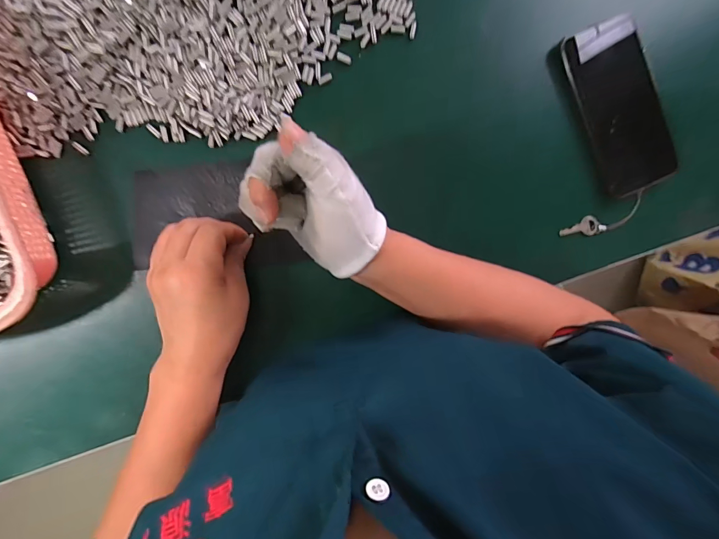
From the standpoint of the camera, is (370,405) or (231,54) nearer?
(370,405)

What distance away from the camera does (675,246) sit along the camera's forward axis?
3.373 feet

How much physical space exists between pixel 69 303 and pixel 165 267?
0.150 meters

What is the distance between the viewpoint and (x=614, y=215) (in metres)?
0.372

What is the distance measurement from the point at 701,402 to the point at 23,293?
0.433 meters

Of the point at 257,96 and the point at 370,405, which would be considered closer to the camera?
the point at 370,405

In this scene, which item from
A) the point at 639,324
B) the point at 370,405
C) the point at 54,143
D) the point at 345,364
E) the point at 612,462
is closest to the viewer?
the point at 612,462

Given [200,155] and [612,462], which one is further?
[200,155]

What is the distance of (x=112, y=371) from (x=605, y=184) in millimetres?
499

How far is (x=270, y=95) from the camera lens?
0.341 metres

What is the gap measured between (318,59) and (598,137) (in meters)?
0.273

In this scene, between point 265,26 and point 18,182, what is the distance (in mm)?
245

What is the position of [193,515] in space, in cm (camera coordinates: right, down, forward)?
(-9.0, 13.3, 20.7)

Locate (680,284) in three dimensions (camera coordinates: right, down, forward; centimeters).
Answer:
(83.8, 3.9, 100.3)

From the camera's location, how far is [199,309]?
28.9 cm

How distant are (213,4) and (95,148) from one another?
0.538 ft

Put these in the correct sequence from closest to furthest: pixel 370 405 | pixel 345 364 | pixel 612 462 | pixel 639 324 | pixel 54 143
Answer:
pixel 612 462, pixel 370 405, pixel 345 364, pixel 54 143, pixel 639 324

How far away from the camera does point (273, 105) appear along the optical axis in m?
0.343

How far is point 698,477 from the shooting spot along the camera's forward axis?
16.5 cm

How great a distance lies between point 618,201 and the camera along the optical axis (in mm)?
368

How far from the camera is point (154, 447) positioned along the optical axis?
0.976 ft

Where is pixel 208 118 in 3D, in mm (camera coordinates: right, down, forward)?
(-133, -133, 333)

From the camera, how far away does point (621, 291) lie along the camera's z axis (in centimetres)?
108.7
